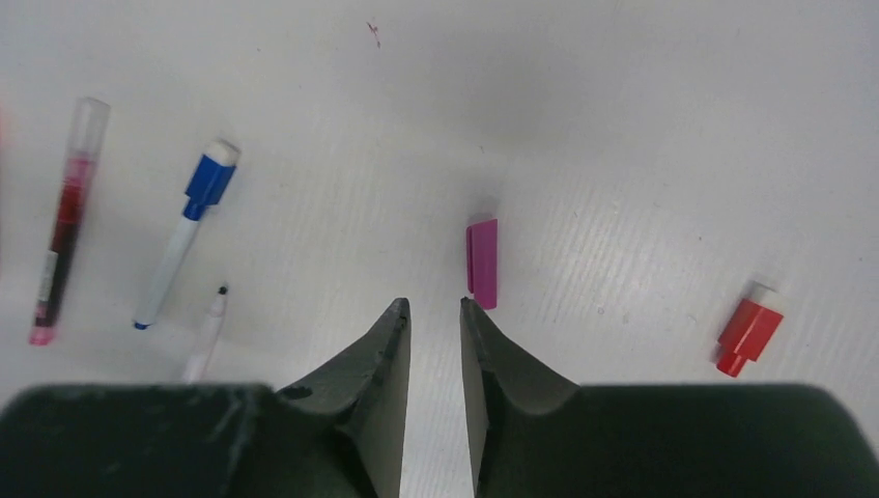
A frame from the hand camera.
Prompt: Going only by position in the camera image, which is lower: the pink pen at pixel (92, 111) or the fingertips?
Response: The fingertips

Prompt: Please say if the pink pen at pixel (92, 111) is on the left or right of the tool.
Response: Left

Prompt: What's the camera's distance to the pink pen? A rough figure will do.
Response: About 23 cm

